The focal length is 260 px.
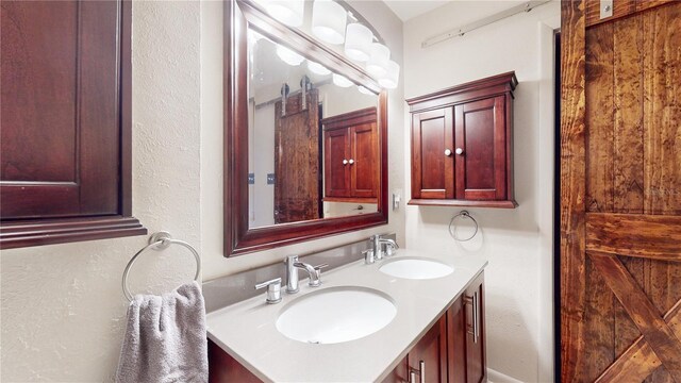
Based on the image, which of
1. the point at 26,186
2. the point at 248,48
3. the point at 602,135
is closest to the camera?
the point at 26,186

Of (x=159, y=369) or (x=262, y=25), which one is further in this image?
(x=262, y=25)

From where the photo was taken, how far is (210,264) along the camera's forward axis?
893 millimetres

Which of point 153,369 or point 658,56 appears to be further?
point 658,56

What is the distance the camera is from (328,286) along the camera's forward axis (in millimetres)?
1109

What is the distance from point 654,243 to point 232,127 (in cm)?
179

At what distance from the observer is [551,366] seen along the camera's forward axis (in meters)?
1.47

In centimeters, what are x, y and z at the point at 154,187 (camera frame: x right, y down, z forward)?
(-50, -1, 71)

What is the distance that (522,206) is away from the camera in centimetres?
155

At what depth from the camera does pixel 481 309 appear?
1.31 metres

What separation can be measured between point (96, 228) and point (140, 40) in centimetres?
49

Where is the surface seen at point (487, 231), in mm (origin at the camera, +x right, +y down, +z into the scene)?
(928, 251, 1664)

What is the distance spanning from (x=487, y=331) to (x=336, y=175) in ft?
4.54

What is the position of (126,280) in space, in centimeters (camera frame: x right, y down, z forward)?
(-53, 22, 65)

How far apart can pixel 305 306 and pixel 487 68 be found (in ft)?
5.69

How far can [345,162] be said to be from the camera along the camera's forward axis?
152 centimetres

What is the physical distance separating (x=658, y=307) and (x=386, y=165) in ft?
4.60

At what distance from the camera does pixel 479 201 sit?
153cm

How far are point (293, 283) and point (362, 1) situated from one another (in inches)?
66.0

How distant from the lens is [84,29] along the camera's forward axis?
1.79 feet

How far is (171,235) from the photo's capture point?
744mm

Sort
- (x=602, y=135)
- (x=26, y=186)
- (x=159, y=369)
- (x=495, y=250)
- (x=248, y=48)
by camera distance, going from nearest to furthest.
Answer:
(x=26, y=186)
(x=159, y=369)
(x=248, y=48)
(x=602, y=135)
(x=495, y=250)

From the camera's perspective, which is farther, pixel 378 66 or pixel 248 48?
pixel 378 66
